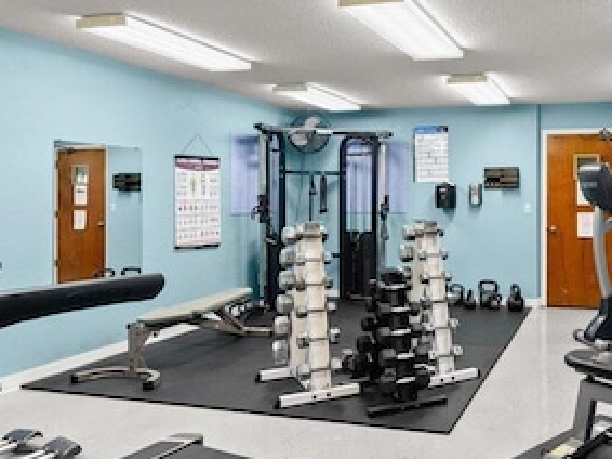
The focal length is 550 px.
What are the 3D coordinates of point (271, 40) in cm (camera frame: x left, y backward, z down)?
(21, -425, -143)

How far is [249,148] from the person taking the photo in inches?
277

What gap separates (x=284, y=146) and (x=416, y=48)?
11.9 ft

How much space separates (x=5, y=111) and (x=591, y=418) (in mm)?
4443

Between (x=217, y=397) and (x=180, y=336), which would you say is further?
(x=180, y=336)

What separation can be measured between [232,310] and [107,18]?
3.13 metres

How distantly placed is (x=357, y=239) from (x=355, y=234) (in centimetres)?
6

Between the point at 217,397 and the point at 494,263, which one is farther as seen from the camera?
the point at 494,263

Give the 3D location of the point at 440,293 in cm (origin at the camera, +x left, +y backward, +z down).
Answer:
(-103, -409, 48)

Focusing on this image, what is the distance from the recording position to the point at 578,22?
325 centimetres

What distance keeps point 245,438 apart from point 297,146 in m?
4.32

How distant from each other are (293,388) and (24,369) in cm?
197

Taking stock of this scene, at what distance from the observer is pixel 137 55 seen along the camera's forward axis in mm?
5120

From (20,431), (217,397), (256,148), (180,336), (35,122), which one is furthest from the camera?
(256,148)

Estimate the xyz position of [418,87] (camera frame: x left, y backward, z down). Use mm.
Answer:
(-1199, -5621, -1496)

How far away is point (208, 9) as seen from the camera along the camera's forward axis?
3683 mm

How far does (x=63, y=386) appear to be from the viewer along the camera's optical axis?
4555 millimetres

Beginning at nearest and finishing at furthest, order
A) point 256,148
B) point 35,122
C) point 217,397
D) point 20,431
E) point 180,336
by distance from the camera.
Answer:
1. point 20,431
2. point 217,397
3. point 35,122
4. point 180,336
5. point 256,148

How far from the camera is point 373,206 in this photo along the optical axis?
6.71 meters

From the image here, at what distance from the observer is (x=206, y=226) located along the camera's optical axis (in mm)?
6465

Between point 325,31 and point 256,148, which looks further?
point 256,148

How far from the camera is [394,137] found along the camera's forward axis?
23.7 feet

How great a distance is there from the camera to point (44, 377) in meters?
4.82
